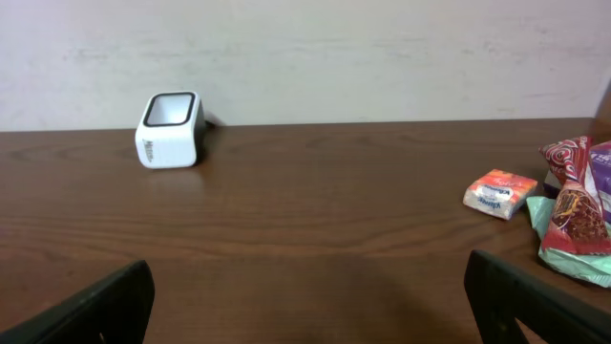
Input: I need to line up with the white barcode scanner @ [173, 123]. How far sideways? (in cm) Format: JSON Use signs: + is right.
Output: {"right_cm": -19.8}
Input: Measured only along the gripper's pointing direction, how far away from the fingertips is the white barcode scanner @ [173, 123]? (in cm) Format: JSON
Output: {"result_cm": 38.0}
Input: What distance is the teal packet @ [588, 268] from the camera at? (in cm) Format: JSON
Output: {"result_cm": 26.8}
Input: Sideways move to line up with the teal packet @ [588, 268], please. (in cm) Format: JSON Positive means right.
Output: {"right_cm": 24.8}
